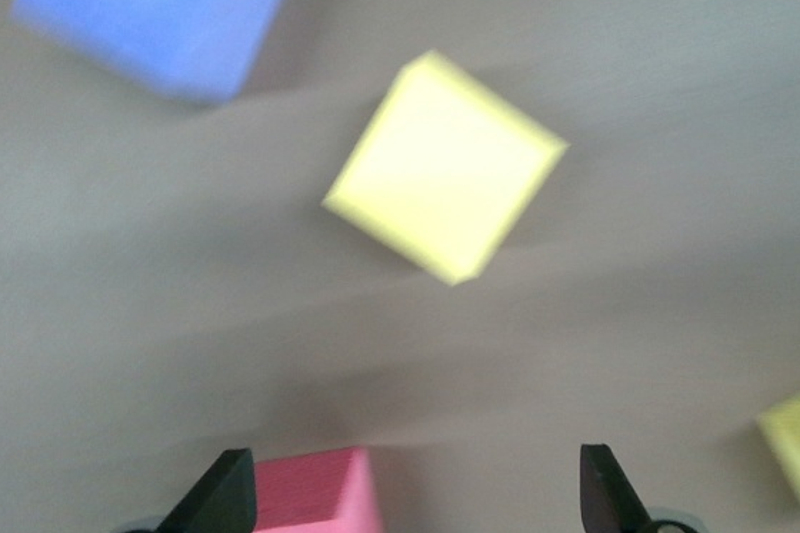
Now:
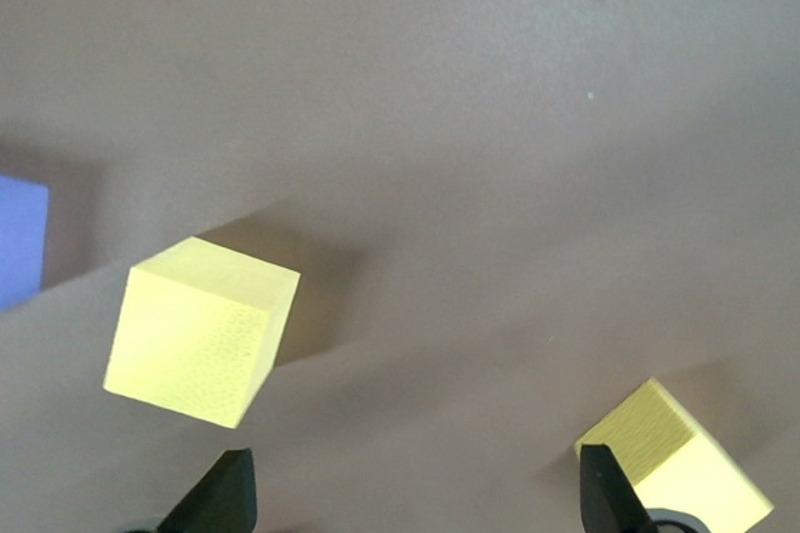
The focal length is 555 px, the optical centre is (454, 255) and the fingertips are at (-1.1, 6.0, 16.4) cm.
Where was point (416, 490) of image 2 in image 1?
[576, 431]
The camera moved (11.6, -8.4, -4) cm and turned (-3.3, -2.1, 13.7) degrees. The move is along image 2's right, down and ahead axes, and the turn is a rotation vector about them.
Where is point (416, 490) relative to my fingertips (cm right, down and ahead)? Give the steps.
Same point in image 1: (576, 431)
Lens distortion: small
Without the rotation = (576, 431) rotated by (3.3, 2.1, -13.7) degrees = (630, 362)
Parallax in x = 630 - 416 = 214 px
Pixels from centre = 630 - 454 = 176 px
Depth = (focal length * move right - pixels from centre * move ahead) / parallax = (555 * 11.6 - 176 * (-4)) / 214 = (6438 - (-704)) / 214 = 7142 / 214 = 33.4 cm
Right of the camera ~ -2.3 cm
Down from the camera ~ 14.3 cm
Offset = (right, down, depth) - fingertips = (-2.3, 14.3, 33.4) - (-1.1, 6.0, 16.4) = (-1.2, 8.3, 17.0) cm
Between the fingers? no
